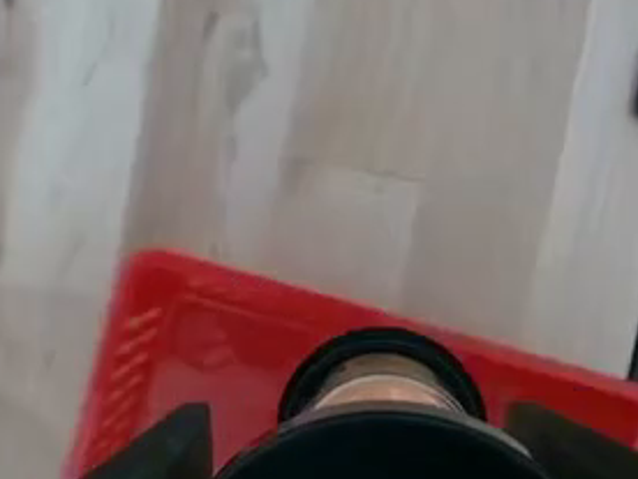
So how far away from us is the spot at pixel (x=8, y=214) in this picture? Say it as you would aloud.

two hundred twenty-four millimetres

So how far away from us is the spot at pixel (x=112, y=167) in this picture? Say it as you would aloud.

two hundred thirty millimetres

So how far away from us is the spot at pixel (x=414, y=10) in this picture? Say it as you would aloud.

two hundred forty-nine millimetres

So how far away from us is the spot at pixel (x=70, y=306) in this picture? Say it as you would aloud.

two hundred twenty-nine millimetres

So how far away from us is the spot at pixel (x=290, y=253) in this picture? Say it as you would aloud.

two hundred forty-two millimetres

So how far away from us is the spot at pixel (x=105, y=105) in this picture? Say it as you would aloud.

two hundred twenty-nine millimetres

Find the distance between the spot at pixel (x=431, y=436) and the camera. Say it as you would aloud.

seventy millimetres

